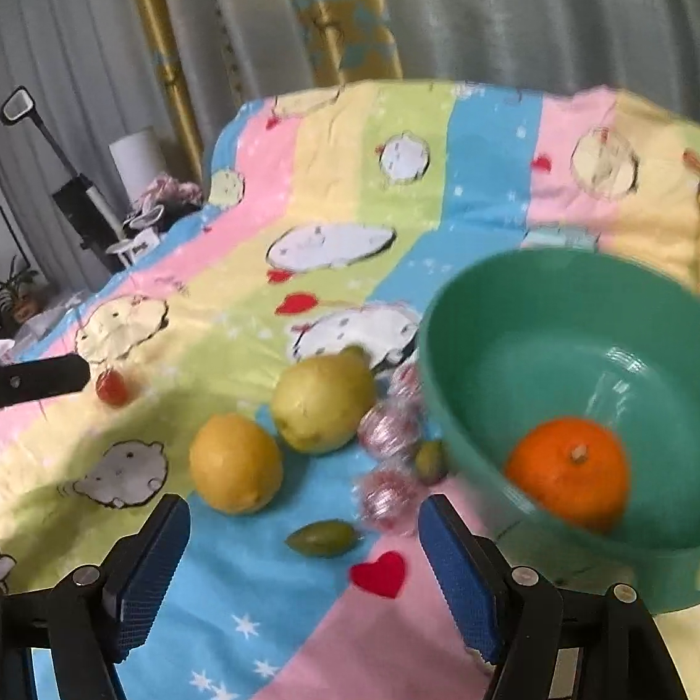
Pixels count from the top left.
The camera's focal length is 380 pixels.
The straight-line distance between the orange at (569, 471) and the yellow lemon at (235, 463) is 15.7 cm.
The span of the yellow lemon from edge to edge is 5.5 cm.
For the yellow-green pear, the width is 6.2 cm.
